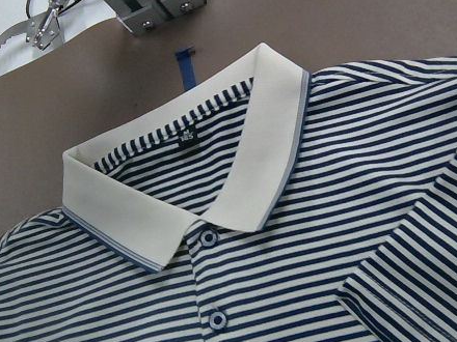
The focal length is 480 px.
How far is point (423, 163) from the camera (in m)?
0.274
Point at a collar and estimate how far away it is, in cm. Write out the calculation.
Pixel: (144, 228)
Opposite edges: (87, 232), (303, 113)
Apparent size = √((303 - 87)² + (232 - 113)²) = 247 px
Physical size ≈ 16.6 cm
Distance from the camera = focal length × physical size / apparent size = 480 × 16.6 / 247 = 32.3 cm
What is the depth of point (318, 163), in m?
0.294
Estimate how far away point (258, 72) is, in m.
0.317
